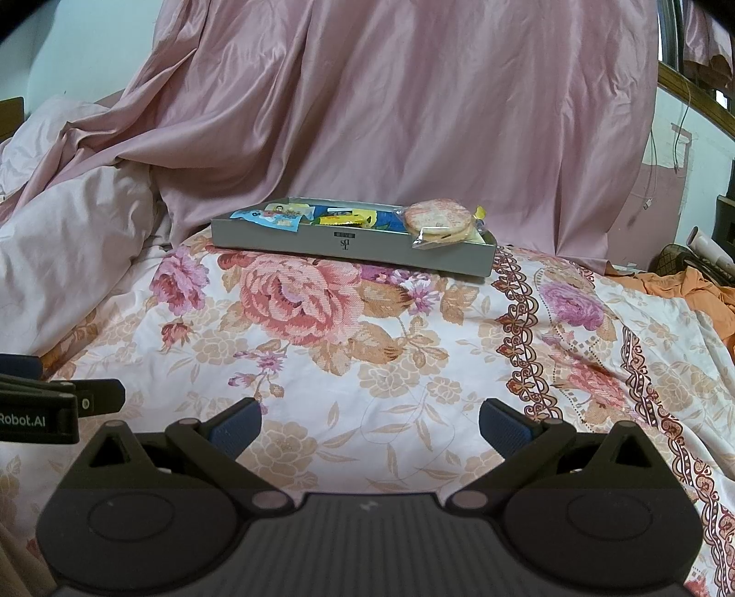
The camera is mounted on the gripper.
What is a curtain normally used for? Covering a window or blocking light
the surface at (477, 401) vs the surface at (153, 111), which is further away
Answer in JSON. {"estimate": "surface at (153, 111)"}
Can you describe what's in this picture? A black robot gripper points toward a bed with a floral cover, where a shallow grey box holding packaged items sits in front of a draped pink curtain.
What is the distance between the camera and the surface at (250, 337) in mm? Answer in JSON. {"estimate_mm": 357}
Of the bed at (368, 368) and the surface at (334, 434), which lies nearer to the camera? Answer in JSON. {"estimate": "surface at (334, 434)"}
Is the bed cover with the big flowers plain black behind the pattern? No, the background of the flowered cover is white or cream.
